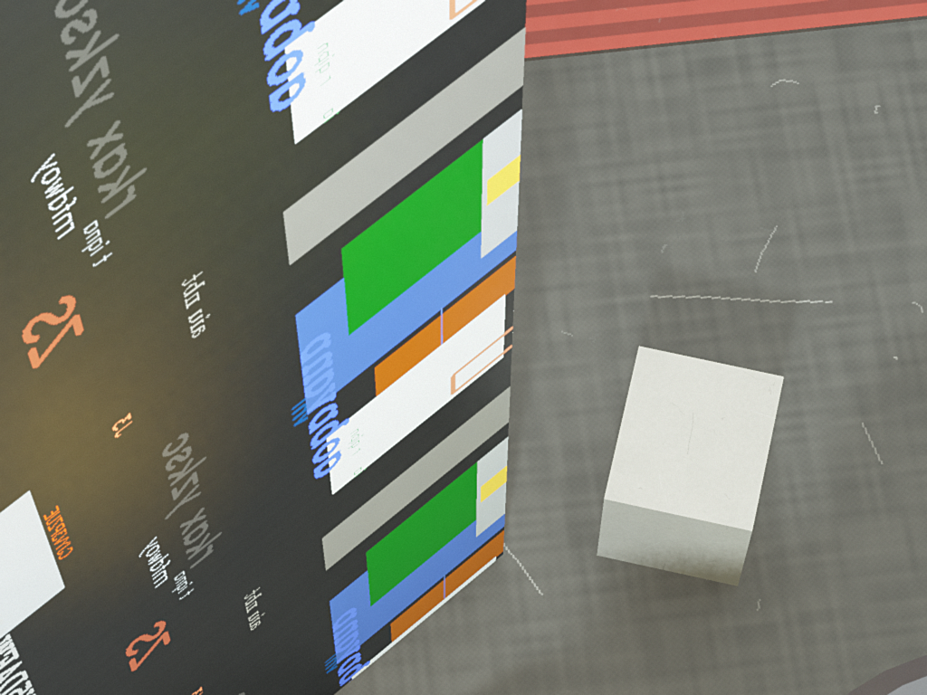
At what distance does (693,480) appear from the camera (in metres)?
0.522

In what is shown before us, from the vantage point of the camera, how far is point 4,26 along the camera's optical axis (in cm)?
28.0

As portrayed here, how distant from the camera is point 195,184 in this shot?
336 millimetres

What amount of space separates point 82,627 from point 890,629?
18.5 cm

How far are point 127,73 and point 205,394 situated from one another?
8.7cm

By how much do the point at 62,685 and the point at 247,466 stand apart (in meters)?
0.045

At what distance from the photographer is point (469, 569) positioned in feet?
1.765

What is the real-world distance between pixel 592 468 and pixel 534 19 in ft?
3.403

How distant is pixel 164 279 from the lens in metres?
0.349

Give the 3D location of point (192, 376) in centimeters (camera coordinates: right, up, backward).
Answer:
(-3.6, -0.4, -37.7)

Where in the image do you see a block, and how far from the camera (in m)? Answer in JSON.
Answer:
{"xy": [689, 465], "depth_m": 0.524}

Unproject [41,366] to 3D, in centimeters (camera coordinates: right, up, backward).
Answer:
(-5.0, -0.2, -34.2)

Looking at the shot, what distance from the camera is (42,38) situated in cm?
28.7

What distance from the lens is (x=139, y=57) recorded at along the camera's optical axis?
304 millimetres

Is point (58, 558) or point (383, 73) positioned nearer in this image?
point (383, 73)

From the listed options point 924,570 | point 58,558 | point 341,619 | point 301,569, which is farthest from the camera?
point 924,570

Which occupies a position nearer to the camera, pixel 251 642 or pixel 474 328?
pixel 474 328

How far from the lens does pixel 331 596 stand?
490 millimetres
